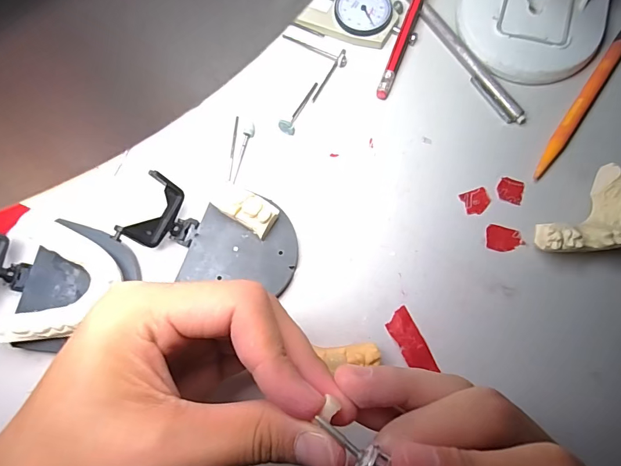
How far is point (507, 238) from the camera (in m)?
0.228
